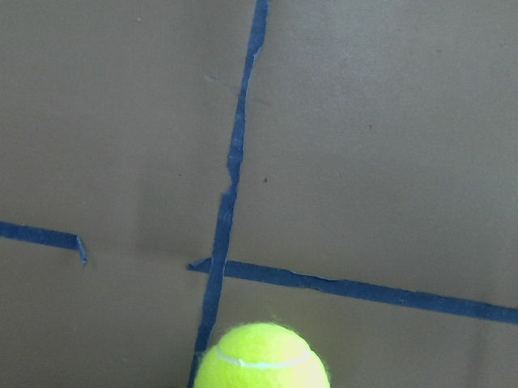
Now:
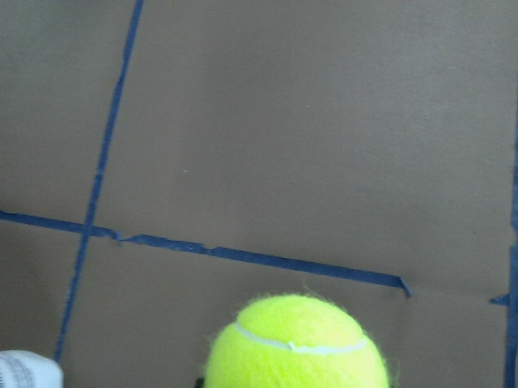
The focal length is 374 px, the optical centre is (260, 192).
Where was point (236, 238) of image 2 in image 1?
out of view
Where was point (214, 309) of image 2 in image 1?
out of view
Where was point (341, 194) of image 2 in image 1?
[15, 120]
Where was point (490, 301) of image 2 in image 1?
[186, 266]
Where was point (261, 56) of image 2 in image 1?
out of view
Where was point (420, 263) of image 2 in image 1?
[105, 216]
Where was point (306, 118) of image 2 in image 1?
out of view
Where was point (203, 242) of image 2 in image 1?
out of view
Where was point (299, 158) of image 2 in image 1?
out of view
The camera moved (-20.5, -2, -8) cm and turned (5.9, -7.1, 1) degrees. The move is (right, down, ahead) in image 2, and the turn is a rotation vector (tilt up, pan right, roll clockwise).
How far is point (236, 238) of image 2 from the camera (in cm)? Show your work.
In image 1: out of view, so can't triangulate
Depth by eye ≈ 35.5 cm
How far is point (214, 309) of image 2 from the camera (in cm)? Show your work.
In image 1: out of view, so can't triangulate
Depth by eye ≈ 34.6 cm
